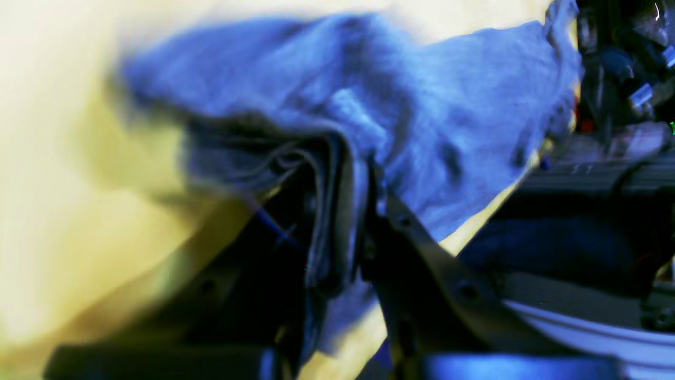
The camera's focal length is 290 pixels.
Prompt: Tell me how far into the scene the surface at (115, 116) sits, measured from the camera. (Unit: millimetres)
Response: The depth is 96 mm.

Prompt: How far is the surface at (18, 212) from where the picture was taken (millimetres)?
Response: That's 79 mm.

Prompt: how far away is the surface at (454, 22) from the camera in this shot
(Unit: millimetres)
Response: 225 mm.

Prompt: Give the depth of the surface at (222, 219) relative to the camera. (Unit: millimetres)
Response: Approximately 107 mm.

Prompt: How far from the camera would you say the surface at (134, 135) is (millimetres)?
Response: Roughly 99 mm.

